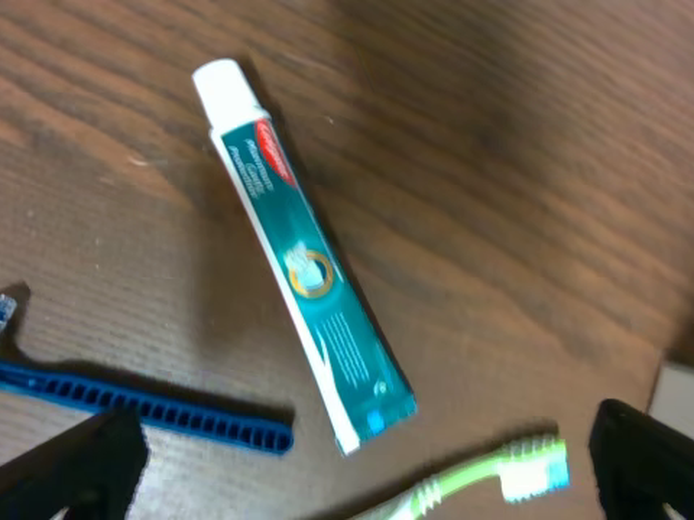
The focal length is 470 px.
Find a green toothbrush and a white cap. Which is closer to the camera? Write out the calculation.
Green toothbrush: pixel (528, 462), depth ≈ 18.8 cm
White cap: pixel (226, 93), depth ≈ 15.7 cm
Comparison: 15.7 < 18.8
Closer: white cap
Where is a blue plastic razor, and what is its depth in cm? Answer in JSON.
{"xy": [74, 390], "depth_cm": 15.8}
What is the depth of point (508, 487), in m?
0.19
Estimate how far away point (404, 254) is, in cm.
18.8
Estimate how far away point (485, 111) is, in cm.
19.6
